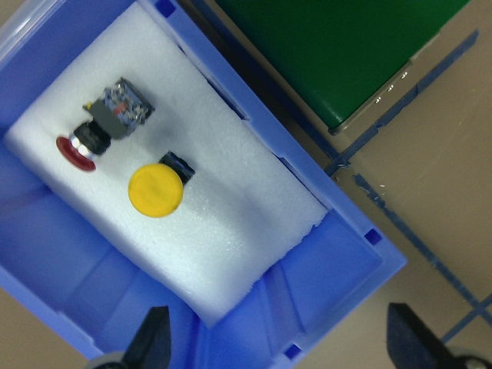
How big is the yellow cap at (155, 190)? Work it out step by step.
True span ≈ 3.9 cm
Edge pixels: (136, 171), (175, 209)
Span in pixels = sqrt((175 - 136)^2 + (209 - 171)^2) = 54 px
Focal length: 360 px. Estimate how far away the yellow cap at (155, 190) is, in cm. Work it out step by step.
Distance from the camera = focal length * true span / span in pixels = 360 * 3.9 / 54 = 26.0 cm
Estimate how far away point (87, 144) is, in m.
0.291
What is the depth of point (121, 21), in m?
0.309
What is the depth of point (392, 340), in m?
0.141
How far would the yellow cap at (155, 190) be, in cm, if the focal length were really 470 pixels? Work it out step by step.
Distance from the camera = focal length * true span / span in pixels = 470 * 3.9 / 54 = 33.9 cm
